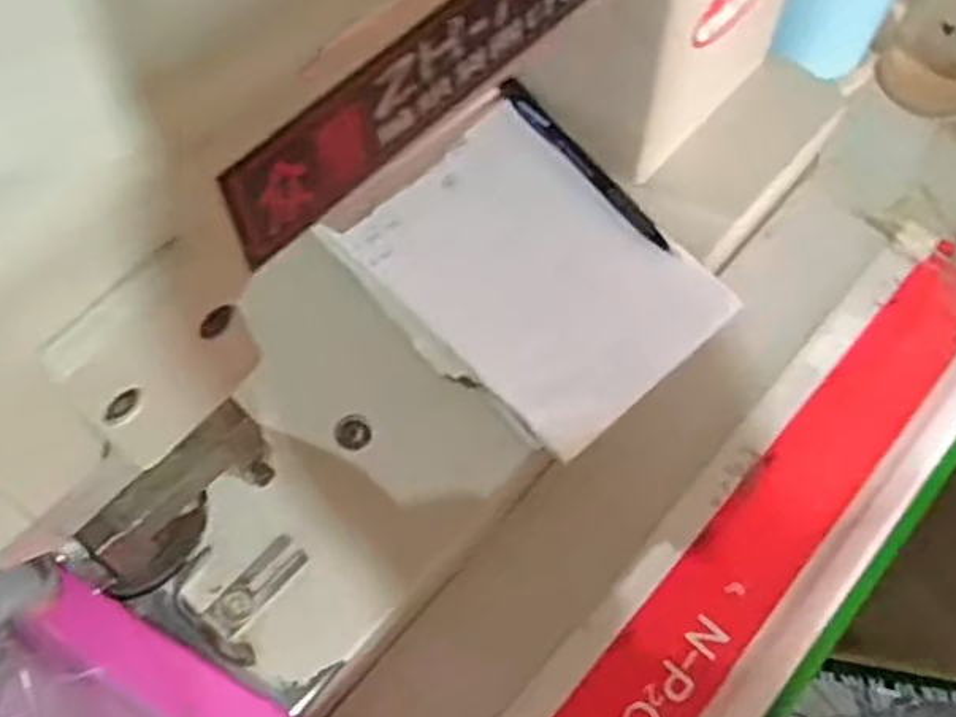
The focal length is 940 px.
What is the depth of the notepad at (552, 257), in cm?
47.5
